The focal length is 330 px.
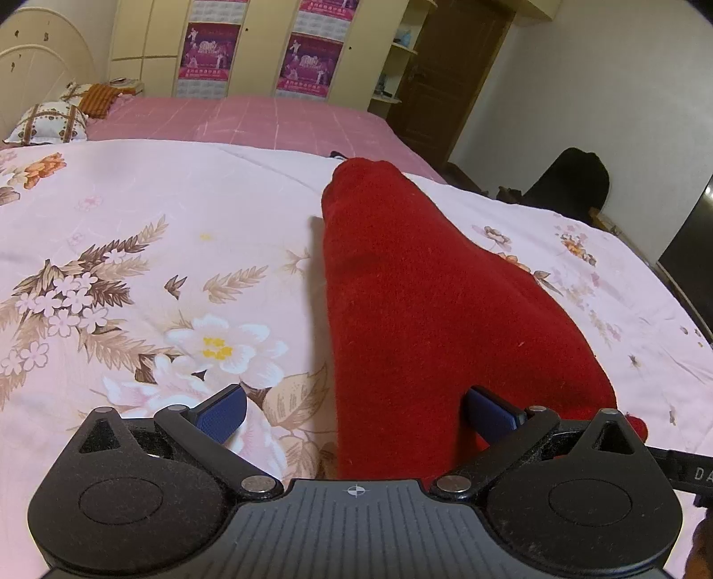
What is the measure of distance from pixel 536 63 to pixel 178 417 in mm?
3381

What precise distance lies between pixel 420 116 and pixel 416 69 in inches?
19.49

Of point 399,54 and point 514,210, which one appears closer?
point 514,210

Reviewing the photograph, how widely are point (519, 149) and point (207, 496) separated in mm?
3140

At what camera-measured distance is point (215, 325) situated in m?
0.201

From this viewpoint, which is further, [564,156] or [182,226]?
[564,156]

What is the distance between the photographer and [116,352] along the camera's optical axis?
0.160 m

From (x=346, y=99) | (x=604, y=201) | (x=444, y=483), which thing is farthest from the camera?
(x=346, y=99)

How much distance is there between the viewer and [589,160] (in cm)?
171.8

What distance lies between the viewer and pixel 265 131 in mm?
1088

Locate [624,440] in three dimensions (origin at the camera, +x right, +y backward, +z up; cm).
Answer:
(7.6, -6.5, -3.7)

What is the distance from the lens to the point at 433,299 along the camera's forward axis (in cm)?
15.1

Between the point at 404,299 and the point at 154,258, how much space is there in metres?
0.193

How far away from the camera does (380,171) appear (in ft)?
0.748

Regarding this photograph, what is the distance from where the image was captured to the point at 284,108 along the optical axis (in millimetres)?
1417

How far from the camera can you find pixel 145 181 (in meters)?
0.280

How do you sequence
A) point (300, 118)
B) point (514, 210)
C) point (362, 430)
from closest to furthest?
point (362, 430) → point (514, 210) → point (300, 118)

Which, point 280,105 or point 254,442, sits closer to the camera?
point 254,442

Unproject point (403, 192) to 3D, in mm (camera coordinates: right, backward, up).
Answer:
(31, -211, 79)

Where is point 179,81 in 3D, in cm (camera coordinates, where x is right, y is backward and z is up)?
(-126.2, -169.6, 162.9)

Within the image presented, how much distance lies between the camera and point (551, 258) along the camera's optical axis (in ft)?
1.458

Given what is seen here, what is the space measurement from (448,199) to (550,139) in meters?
2.490

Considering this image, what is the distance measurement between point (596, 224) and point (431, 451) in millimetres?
2189
